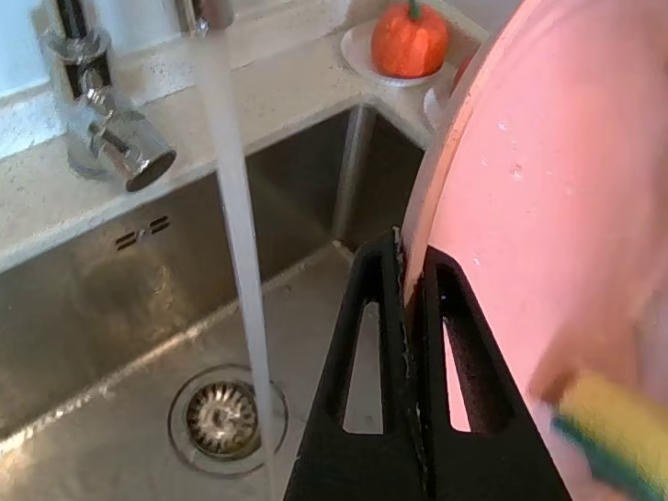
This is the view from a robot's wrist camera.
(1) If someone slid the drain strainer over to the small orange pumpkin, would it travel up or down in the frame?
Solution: Up
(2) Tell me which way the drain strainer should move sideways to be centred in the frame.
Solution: Right
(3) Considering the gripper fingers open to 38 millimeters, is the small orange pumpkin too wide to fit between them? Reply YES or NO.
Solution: YES
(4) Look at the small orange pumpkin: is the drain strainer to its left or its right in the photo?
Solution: Left
